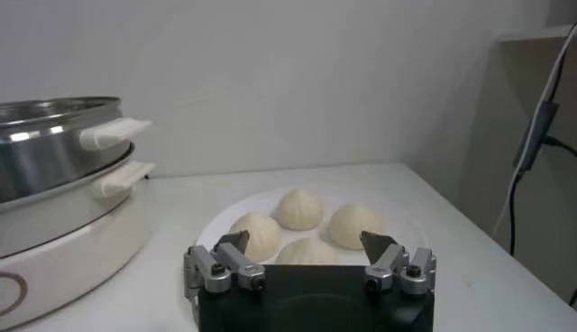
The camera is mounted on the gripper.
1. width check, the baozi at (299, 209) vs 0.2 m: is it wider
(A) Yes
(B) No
B
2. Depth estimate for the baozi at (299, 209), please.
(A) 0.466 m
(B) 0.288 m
A
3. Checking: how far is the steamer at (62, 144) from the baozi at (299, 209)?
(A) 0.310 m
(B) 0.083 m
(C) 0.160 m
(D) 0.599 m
A
